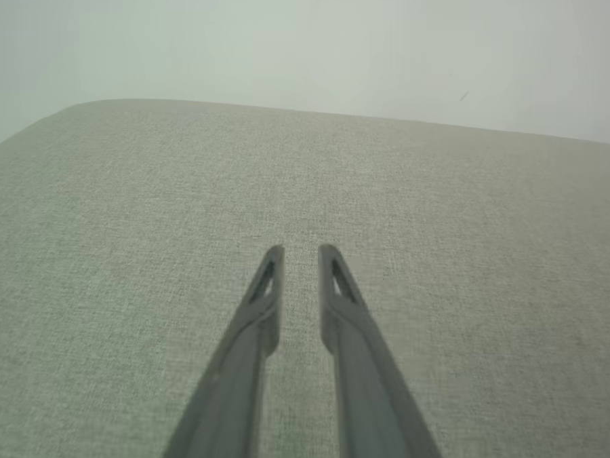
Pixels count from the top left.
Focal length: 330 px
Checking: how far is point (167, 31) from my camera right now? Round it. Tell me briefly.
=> Somewhere near 22 in.
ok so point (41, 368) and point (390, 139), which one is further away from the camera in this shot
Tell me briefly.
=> I think point (390, 139).
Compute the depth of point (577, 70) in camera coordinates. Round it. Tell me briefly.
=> Roughly 22 in.
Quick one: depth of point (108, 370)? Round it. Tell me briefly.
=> Somewhere near 6 in.
